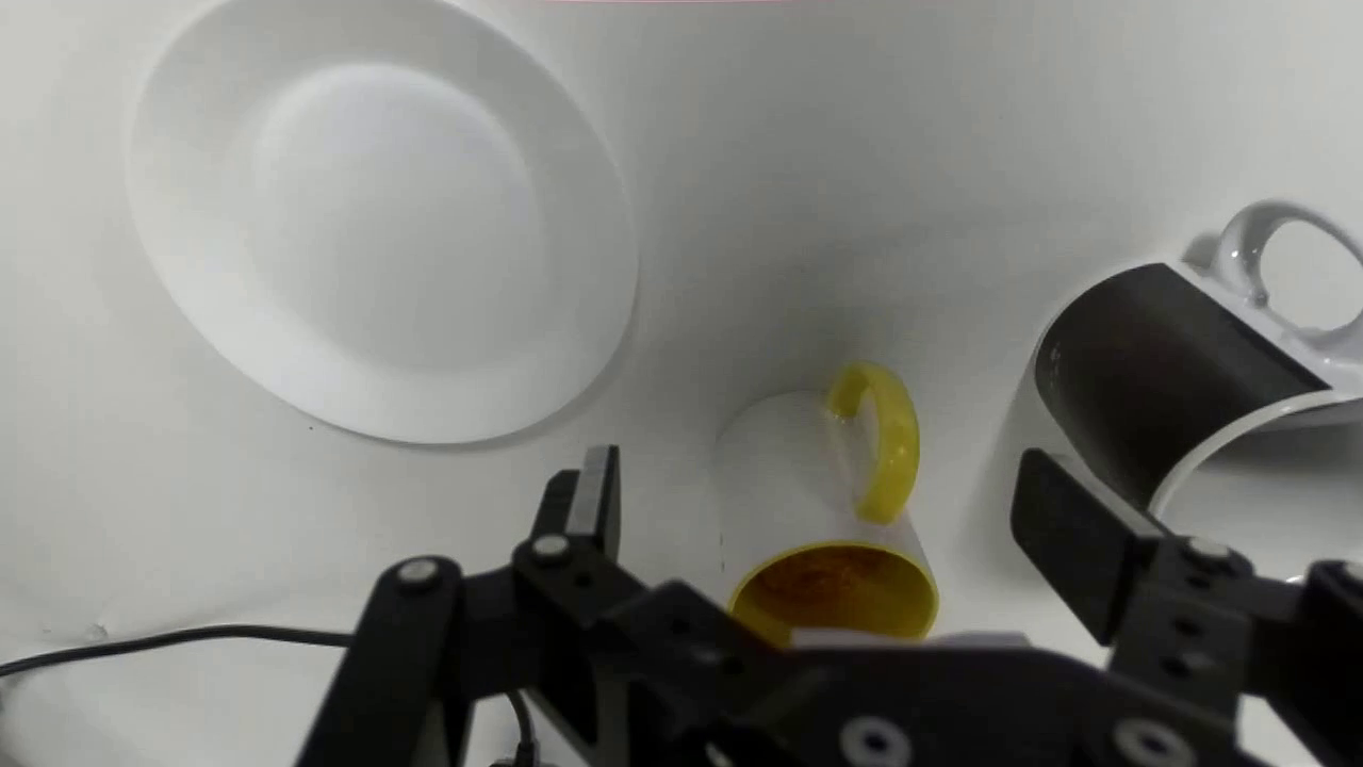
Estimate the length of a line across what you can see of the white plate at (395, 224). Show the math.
Physical size: about 19.1 cm
Edges: (134, 222), (633, 222)
Size in pixels = 633 - 134 = 499 px
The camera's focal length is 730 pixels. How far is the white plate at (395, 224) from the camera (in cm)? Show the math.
Distance from the camera = focal length * physical size / size in pixels = 730 * 19.1 / 499 = 27.9 cm
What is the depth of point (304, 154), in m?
0.282
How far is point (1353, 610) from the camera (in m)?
0.100
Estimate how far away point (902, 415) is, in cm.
26.8
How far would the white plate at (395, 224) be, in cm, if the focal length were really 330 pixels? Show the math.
Distance from the camera = focal length * physical size / size in pixels = 330 * 19.1 / 499 = 12.6 cm
